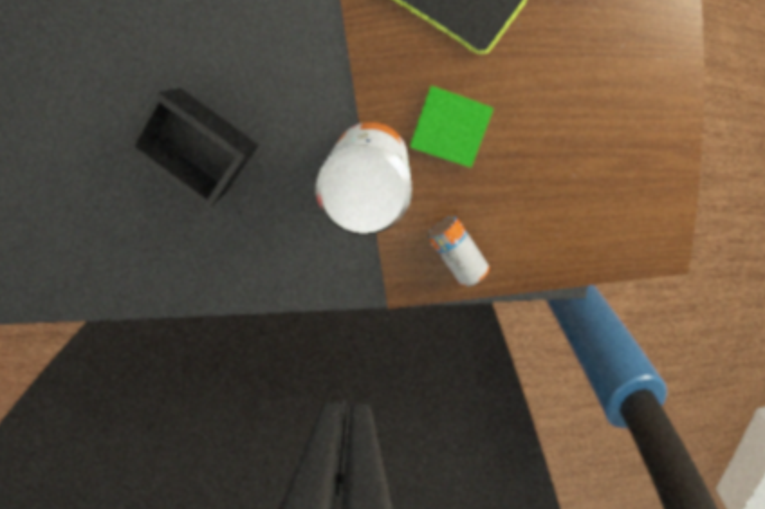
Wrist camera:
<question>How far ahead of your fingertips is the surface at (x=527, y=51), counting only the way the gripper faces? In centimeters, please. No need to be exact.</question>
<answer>34 cm</answer>
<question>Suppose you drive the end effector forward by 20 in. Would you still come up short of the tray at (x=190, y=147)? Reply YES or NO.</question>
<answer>NO</answer>
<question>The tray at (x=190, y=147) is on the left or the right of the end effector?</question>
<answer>Left</answer>
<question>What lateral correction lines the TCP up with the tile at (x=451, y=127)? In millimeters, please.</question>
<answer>68 mm to the right</answer>
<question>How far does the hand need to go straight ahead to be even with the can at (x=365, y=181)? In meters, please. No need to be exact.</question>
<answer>0.22 m</answer>
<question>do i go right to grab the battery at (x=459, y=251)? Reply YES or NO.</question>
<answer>YES</answer>
